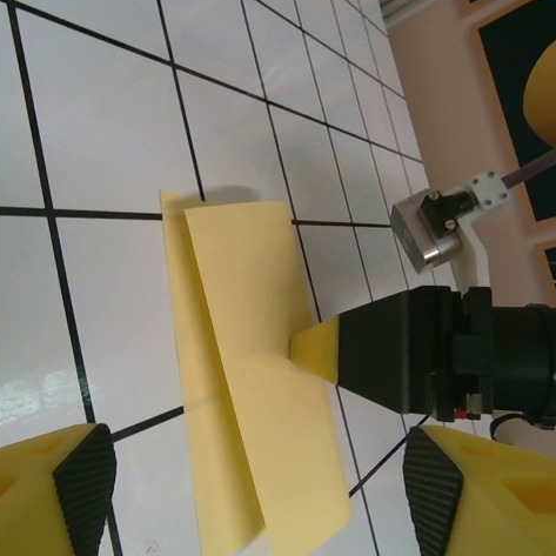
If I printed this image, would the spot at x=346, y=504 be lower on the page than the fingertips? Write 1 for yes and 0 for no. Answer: 1
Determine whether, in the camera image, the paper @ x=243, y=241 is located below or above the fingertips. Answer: above
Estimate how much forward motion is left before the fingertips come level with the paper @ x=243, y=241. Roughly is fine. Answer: 0.19 m
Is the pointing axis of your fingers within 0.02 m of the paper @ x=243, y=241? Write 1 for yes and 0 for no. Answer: 0
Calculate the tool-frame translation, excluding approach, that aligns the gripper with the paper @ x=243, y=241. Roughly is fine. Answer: left by 0.01 m, down by 0.03 m
